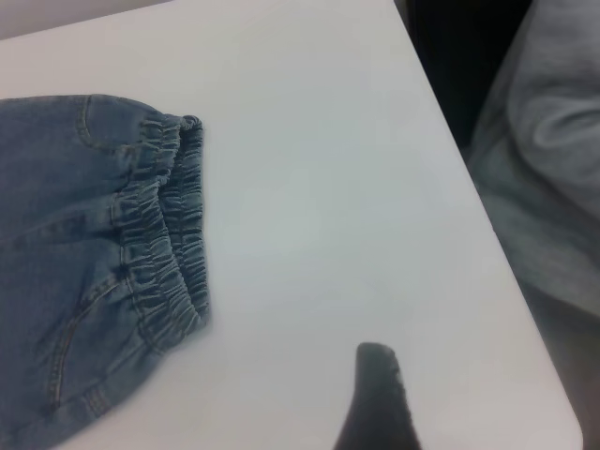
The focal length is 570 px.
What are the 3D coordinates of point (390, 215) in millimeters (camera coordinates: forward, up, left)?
(485, 13, -81)

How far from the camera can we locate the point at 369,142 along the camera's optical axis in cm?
53.1

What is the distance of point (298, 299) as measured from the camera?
45.4 cm

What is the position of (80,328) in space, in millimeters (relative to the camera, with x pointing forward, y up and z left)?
(450, -77, 168)

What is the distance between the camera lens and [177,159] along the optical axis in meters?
0.53

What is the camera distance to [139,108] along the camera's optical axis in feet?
1.79

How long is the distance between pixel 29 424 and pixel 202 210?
8.41 inches

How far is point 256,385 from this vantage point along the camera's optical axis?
1.379ft

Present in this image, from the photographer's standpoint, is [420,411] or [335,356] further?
[335,356]

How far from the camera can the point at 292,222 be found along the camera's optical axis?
1.616 feet

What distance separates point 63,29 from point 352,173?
0.41 meters

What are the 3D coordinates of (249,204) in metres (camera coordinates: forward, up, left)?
(0.508, 0.022, 0.040)

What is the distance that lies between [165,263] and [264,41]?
0.953 feet

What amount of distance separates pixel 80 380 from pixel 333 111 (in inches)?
12.92

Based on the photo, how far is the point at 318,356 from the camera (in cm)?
42.7

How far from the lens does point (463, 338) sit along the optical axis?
0.42m

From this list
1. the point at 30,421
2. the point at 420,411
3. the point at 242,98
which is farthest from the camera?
the point at 242,98

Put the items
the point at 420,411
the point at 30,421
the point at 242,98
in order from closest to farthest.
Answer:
the point at 420,411 < the point at 30,421 < the point at 242,98

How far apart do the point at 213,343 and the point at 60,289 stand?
13.8 cm

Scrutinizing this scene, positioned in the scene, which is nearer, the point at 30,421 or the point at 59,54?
the point at 30,421

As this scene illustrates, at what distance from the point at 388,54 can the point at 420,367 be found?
20.83 inches

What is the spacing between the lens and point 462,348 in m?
0.42
